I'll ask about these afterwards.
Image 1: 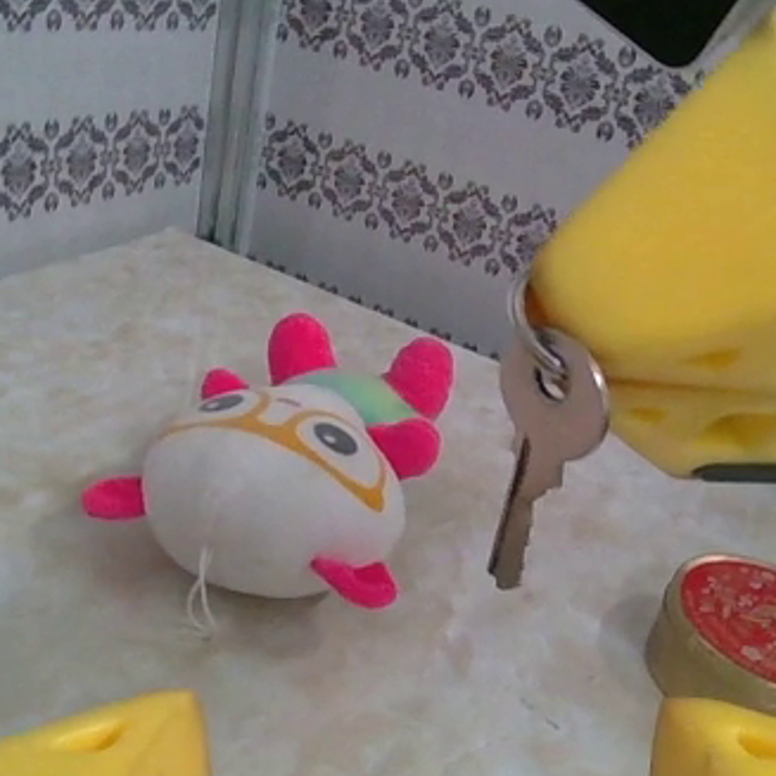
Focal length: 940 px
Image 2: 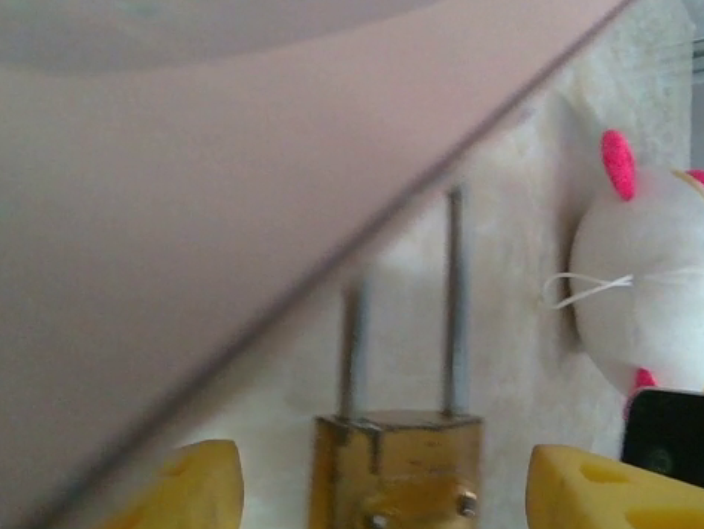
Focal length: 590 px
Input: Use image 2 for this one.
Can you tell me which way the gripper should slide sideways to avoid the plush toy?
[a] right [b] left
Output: b
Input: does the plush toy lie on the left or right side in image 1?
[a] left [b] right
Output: a
